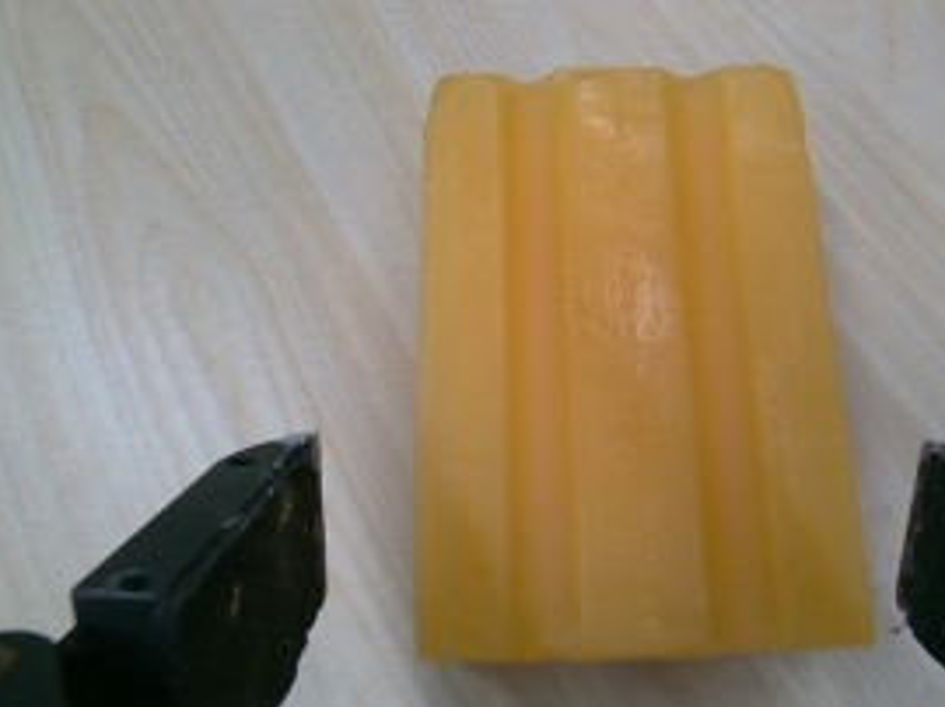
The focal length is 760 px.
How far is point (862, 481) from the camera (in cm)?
15.1
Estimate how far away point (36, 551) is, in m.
0.155
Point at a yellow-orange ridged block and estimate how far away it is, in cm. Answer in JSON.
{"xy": [638, 505], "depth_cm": 12.5}
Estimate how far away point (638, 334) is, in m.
0.132
